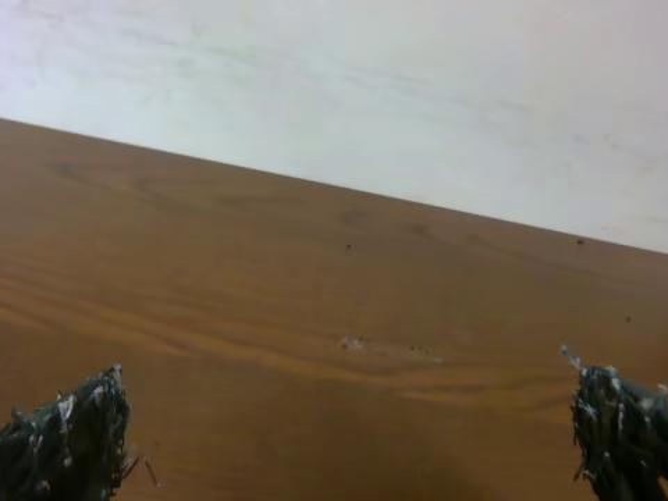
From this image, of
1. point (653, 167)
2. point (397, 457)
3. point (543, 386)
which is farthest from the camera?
point (653, 167)

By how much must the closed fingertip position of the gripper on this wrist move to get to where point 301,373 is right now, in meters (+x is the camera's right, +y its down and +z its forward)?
(-0.024, 0.053, 0.226)

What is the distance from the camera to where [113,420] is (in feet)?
0.305

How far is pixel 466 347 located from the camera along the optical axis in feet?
1.238

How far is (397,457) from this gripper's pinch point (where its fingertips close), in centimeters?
20.8

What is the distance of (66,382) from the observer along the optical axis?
0.918 ft

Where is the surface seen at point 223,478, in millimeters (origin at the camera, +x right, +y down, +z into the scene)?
(-60, 124, 247)

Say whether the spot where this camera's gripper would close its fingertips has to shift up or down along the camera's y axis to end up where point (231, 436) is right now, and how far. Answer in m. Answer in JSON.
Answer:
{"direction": "down", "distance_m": 0.076}

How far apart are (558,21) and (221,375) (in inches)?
20.45

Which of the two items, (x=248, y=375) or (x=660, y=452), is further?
(x=248, y=375)

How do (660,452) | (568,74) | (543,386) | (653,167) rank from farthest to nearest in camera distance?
(653,167) → (568,74) → (543,386) → (660,452)

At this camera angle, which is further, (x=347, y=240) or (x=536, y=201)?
(x=536, y=201)

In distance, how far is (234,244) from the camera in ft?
1.463

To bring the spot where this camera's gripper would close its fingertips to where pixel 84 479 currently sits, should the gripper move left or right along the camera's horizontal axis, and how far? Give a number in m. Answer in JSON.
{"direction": "left", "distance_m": 0.049}

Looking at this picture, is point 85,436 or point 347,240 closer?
point 85,436

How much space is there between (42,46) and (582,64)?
2.143 ft

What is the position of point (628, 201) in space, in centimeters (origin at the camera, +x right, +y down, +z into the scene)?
(40.1, -6.7, 60.3)

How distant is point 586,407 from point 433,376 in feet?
0.867

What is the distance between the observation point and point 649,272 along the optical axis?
0.573m

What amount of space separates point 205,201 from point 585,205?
499 mm

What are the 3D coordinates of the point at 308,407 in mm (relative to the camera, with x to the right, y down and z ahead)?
(-17, 103, 297)

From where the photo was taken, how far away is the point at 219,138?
0.588m

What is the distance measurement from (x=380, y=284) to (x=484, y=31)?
0.322m

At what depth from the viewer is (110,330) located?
321 millimetres

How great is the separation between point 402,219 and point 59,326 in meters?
0.386

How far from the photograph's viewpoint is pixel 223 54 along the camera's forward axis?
21.05 inches

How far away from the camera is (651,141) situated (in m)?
0.566
